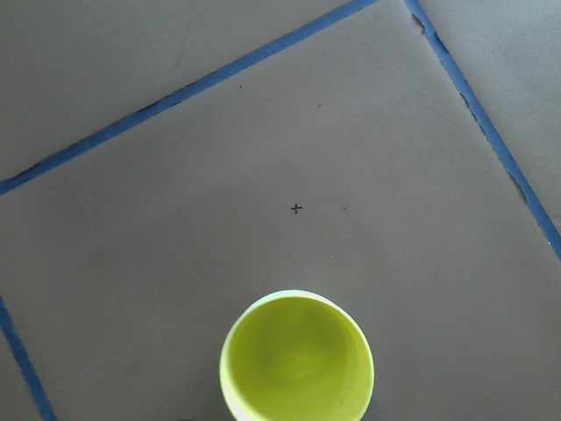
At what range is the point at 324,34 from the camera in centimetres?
32.9

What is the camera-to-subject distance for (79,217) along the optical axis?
0.312 m

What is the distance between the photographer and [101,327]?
0.304 metres

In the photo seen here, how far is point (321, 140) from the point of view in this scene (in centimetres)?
32.0

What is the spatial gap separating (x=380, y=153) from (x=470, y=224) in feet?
0.289

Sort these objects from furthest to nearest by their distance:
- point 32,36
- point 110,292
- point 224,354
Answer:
point 32,36 > point 110,292 > point 224,354

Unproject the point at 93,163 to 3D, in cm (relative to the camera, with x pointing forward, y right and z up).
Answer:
(31.6, -14.7, 3.6)

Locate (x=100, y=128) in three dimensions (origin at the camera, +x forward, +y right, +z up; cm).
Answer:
(31.9, -14.3, 6.4)

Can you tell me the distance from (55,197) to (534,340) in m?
0.382

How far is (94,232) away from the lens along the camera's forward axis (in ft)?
1.020

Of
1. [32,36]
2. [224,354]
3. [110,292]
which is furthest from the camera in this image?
[32,36]

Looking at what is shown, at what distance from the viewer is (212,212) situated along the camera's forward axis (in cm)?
31.3

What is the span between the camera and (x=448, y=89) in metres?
0.325

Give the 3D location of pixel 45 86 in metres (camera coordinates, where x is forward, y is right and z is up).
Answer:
(0.323, -0.189, 0.098)

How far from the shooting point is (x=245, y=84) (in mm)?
324

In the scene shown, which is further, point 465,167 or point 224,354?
point 465,167

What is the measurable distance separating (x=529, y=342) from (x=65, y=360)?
0.349 m

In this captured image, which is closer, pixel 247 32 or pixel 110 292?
pixel 110 292

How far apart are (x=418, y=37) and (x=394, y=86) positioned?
0.152 ft

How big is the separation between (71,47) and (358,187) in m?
0.256

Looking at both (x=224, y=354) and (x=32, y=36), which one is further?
(x=32, y=36)

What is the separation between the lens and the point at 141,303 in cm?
30.6

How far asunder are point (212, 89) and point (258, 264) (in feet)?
0.471
